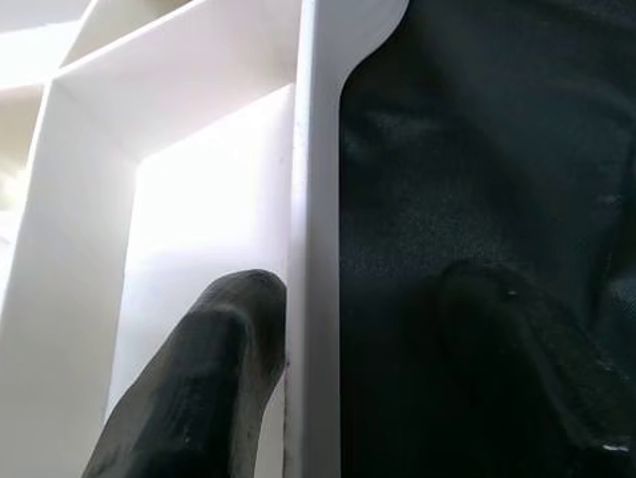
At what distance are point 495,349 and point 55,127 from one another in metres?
0.111

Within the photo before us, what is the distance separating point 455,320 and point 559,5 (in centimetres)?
8.8

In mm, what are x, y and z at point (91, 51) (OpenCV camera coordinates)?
(-57, -47, 138)

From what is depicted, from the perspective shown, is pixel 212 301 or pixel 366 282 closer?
pixel 212 301

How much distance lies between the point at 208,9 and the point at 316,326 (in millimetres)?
77

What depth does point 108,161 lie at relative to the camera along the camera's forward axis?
144mm

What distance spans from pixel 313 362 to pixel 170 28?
0.086 meters

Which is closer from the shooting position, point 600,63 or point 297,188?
point 297,188

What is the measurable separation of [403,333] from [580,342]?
43 millimetres

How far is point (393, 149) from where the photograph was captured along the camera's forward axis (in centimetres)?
12.8

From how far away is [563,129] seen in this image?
117 millimetres

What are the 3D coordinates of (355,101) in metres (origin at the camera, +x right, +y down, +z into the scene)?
(0.010, -0.035, 0.139)

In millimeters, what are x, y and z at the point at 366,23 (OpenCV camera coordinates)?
(10, -46, 116)

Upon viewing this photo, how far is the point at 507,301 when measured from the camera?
0.076 meters

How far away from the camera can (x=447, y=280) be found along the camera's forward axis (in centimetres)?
10.0

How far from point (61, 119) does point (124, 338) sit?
5.6 cm

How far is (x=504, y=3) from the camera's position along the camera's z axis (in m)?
0.136

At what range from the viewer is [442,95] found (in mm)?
129

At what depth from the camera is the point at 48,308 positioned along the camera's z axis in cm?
11.6

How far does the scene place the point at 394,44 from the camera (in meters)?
0.140

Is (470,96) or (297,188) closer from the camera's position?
(297,188)
